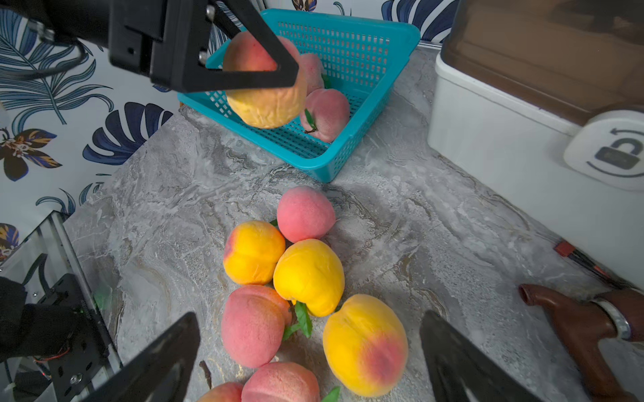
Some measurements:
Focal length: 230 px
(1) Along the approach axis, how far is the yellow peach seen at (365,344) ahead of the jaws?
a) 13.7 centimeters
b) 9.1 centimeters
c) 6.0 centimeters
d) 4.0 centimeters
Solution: c) 6.0 centimeters
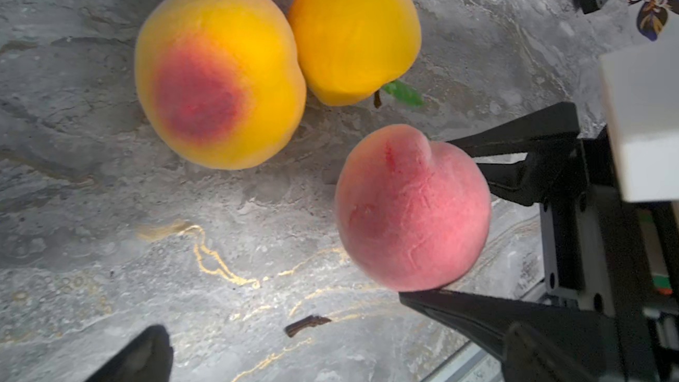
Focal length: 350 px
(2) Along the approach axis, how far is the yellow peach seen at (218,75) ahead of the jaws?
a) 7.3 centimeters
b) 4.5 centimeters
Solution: a) 7.3 centimeters
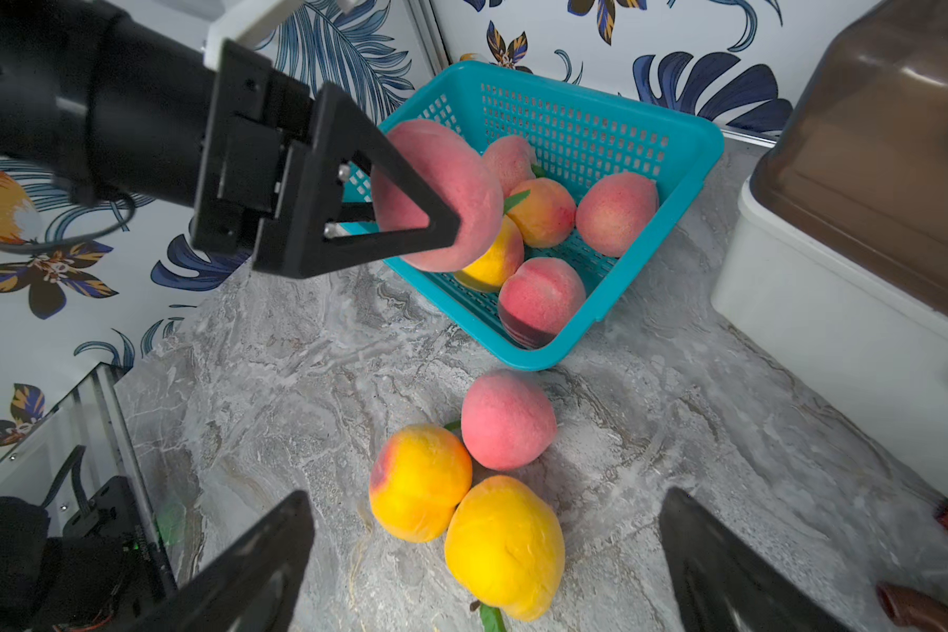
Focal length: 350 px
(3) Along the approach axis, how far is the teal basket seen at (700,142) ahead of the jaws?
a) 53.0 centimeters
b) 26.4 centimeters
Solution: b) 26.4 centimeters
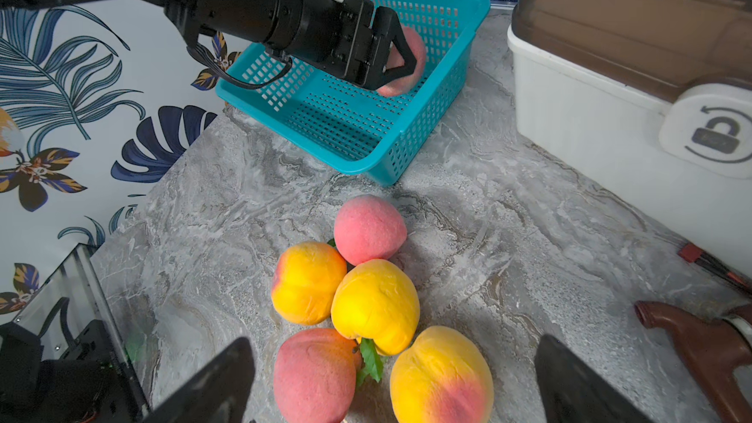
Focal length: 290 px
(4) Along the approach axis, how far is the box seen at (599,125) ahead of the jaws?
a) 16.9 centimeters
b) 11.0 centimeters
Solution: a) 16.9 centimeters
